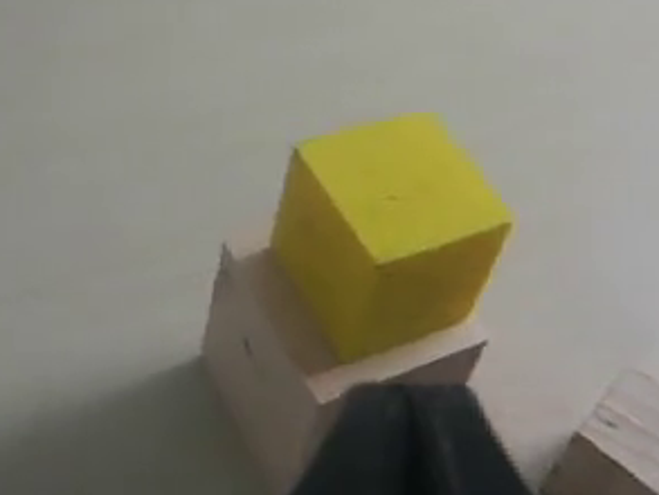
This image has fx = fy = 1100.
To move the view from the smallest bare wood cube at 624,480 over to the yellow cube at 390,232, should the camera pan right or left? Left.
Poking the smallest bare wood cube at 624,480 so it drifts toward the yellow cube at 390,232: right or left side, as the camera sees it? Right.
